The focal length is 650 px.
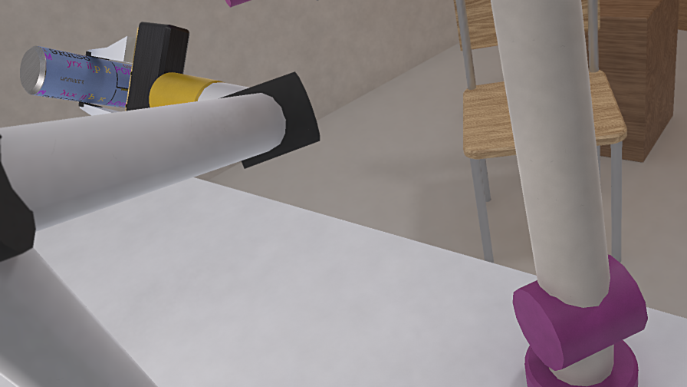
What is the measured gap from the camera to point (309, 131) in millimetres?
552

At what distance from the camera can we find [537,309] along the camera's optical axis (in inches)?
22.78

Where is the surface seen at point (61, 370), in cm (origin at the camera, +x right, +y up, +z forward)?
(-13.8, -8.7, 31.9)

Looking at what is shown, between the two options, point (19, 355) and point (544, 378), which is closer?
point (19, 355)

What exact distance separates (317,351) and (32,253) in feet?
1.737

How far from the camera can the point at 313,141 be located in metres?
0.567

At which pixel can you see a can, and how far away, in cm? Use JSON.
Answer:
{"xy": [74, 77], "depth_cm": 71.4}

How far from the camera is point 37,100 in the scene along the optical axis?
2.463m

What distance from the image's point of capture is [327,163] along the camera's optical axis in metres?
2.884

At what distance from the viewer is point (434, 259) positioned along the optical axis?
2.848 feet

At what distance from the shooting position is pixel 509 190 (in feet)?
7.916

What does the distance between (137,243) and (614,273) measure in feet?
2.503

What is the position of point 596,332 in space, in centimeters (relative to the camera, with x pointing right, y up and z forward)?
(22.1, -12.1, 56.6)

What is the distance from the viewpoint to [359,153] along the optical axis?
288.5 cm

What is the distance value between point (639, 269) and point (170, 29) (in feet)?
5.649

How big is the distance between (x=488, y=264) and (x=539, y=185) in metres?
0.333

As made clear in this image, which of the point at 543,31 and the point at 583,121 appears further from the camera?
the point at 583,121

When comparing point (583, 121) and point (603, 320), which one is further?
point (603, 320)
